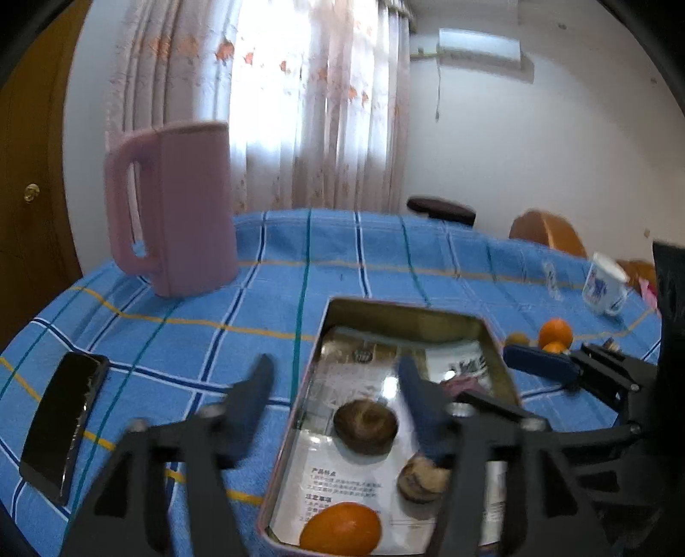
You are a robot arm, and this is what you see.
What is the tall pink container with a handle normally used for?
Holding and pouring liquids
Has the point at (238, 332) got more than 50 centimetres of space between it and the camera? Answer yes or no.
No
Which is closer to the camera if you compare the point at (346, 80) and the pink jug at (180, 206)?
The pink jug at (180, 206)
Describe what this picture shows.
A black gripper reaches over a table with a blue striped cloth, where a tray holding an orange fruit and brownish items sits near a pink jug and a black phone, with a curtained window behind.
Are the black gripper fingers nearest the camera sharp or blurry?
Blurry
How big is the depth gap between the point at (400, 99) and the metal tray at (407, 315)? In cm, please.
158.1 centimetres
